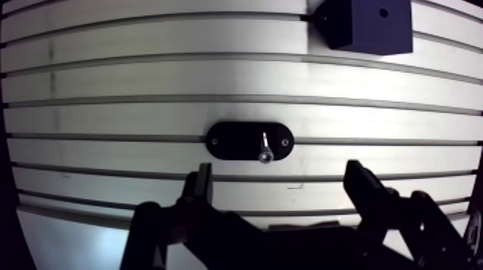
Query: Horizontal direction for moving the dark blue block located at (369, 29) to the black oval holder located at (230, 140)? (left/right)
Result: left
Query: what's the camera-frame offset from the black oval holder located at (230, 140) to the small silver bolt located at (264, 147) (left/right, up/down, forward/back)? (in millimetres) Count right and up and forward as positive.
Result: (+36, -7, -32)
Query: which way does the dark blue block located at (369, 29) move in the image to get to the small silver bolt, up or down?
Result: down
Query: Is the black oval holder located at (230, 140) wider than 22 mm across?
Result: Yes
